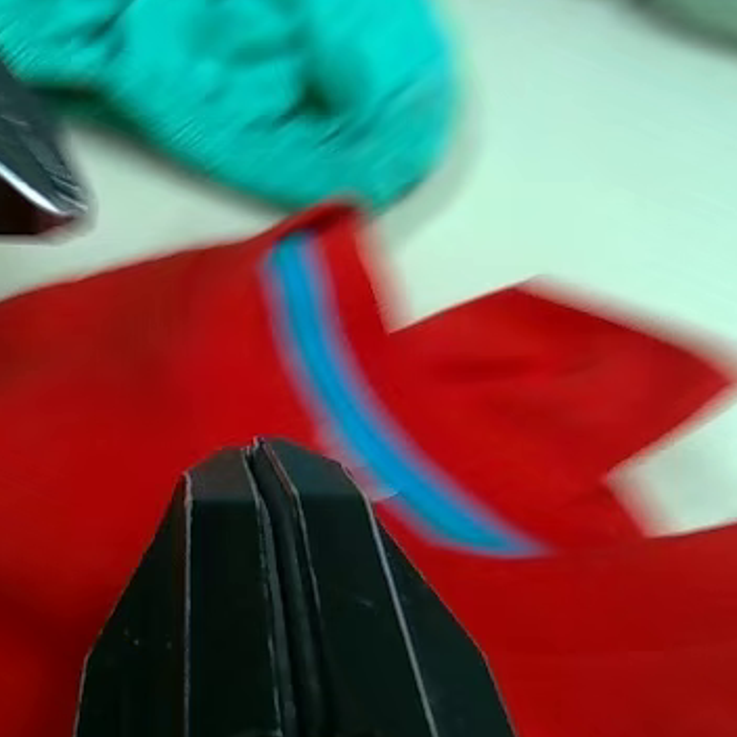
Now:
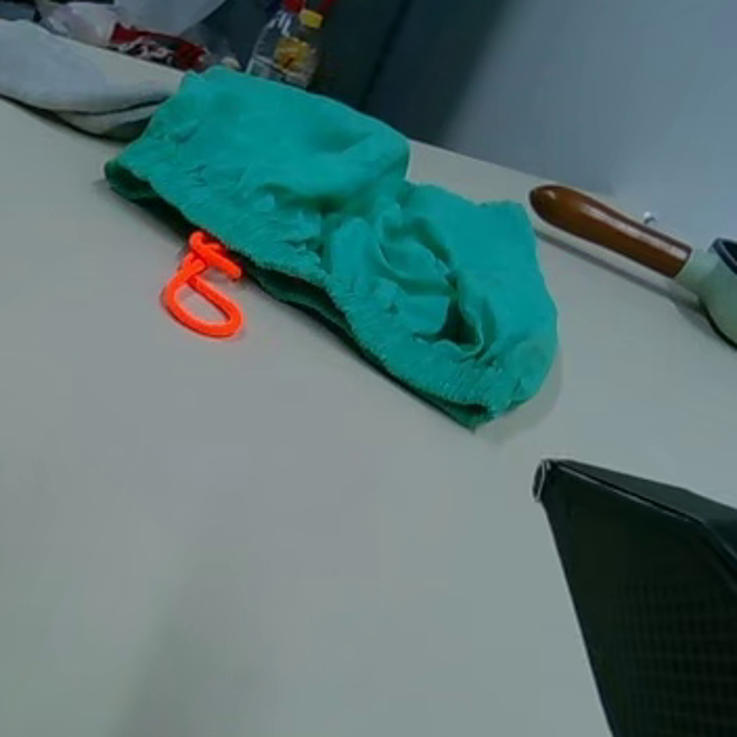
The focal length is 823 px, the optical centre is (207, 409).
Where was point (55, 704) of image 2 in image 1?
out of view
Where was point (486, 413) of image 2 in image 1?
[370, 208]
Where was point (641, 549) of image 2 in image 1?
on the gripper
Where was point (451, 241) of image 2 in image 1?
out of view
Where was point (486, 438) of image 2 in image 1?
[370, 244]
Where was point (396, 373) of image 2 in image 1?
[230, 184]
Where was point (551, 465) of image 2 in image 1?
on the gripper
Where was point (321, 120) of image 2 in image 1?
out of view
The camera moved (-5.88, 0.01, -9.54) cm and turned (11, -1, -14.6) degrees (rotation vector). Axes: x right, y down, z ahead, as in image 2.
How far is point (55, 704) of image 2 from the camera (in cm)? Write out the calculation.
Same point in image 1: out of view, so can't triangulate
Depth by eye ~ 17.0 cm
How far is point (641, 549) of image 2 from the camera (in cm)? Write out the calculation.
Same point in image 1: it moves with the camera, so can't triangulate
Depth by eye ~ 8.1 cm
